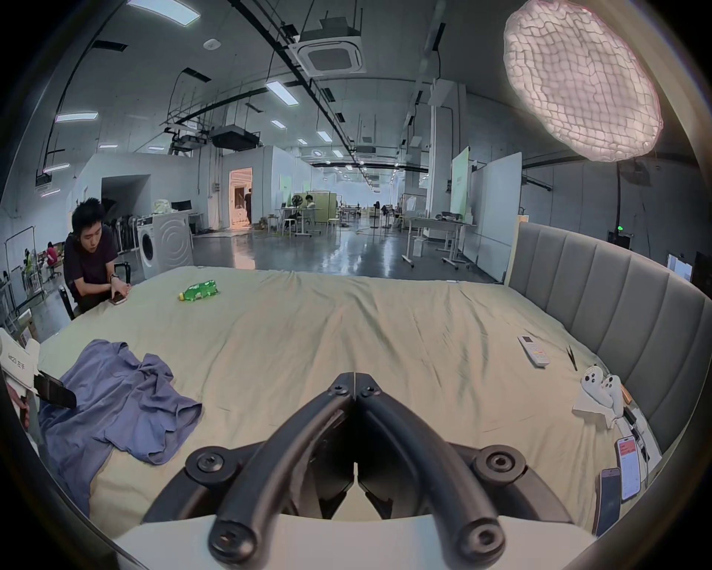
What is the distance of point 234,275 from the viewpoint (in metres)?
0.923

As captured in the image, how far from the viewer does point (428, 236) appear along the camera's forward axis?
219.63 inches

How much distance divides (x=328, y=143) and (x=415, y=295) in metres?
7.753

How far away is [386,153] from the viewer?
6.649 meters

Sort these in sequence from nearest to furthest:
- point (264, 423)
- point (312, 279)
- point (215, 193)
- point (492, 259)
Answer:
1. point (264, 423)
2. point (312, 279)
3. point (492, 259)
4. point (215, 193)

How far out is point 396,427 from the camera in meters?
0.064

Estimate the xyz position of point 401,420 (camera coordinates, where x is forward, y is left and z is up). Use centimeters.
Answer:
(6.7, -1.7, -5.0)

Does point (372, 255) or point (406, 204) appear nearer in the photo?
point (372, 255)

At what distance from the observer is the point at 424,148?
19.739 ft

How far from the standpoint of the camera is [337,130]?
231.65 inches

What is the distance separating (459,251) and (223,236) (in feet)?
20.684

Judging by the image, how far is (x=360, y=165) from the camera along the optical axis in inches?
254.82

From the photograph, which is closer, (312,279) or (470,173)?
(312,279)

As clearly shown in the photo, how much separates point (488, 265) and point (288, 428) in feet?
11.223

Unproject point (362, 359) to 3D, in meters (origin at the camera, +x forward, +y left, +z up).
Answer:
(0.446, -0.013, -0.163)

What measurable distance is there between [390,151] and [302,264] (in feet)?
20.009

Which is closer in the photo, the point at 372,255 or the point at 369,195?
the point at 372,255

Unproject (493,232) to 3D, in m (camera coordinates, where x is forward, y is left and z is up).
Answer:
(2.644, -2.034, 0.785)

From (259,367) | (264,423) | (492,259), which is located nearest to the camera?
(264,423)

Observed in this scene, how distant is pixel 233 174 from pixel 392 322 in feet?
26.928

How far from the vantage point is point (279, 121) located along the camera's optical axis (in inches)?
219.44

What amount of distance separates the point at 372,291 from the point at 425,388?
487 millimetres

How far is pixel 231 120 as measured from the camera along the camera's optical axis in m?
4.830
